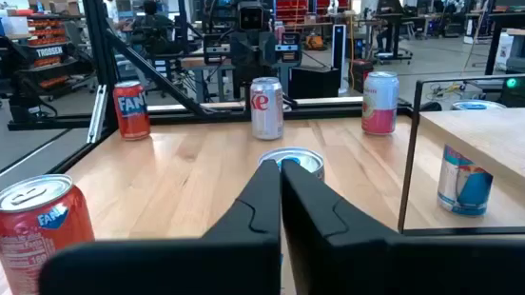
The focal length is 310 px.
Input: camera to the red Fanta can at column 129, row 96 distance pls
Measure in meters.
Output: 0.644 meters
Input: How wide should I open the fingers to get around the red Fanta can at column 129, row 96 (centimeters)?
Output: 6.2 centimeters
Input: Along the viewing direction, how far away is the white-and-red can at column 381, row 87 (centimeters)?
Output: 60.4 centimeters
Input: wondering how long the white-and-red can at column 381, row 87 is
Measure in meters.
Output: 0.125 meters
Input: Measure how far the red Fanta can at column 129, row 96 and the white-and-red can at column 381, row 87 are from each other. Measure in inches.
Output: 20.0 inches
